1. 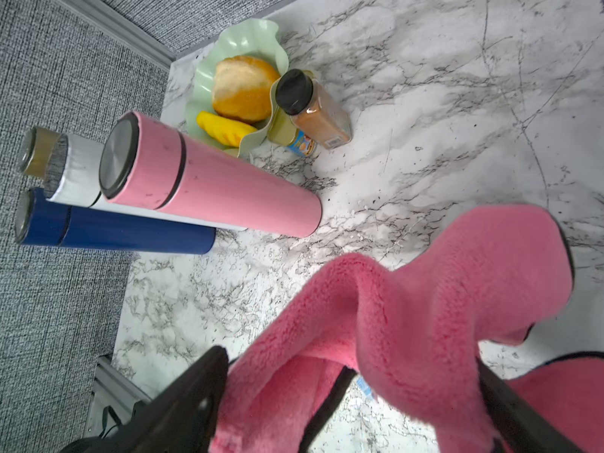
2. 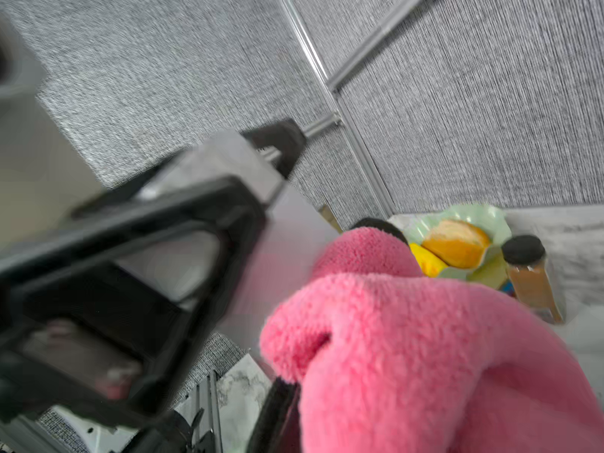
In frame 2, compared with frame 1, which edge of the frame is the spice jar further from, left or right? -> left
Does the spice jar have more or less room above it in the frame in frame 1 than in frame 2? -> less
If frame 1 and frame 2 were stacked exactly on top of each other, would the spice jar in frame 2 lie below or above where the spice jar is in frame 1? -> below
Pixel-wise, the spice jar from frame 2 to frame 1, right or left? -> left
